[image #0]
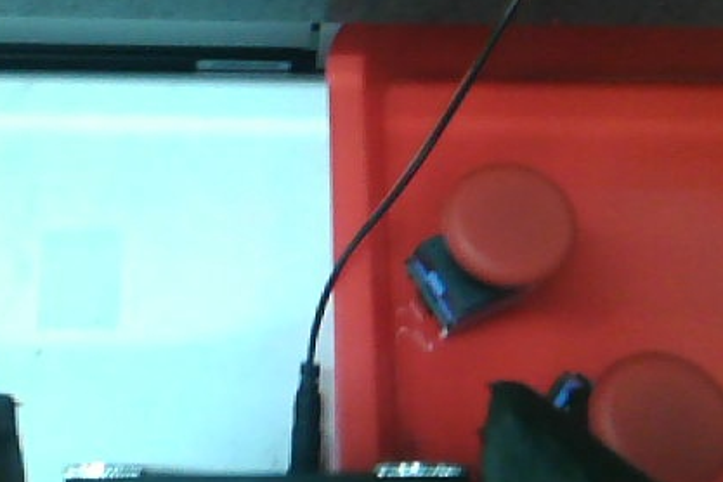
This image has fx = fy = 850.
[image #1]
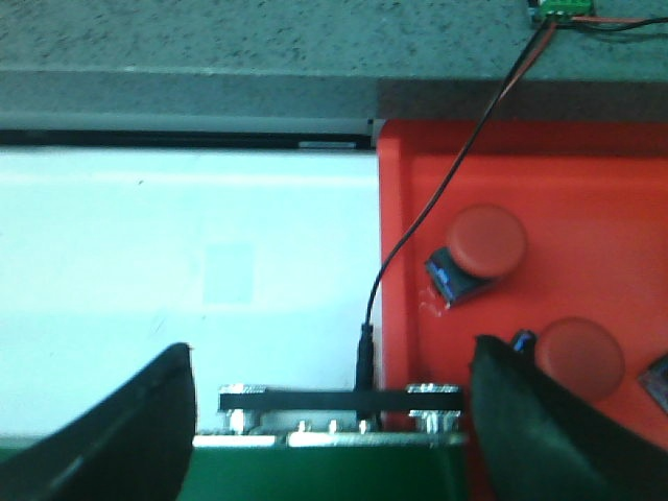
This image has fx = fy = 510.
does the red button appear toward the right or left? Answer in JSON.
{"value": "right"}
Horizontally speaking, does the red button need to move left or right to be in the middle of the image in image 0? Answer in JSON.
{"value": "left"}
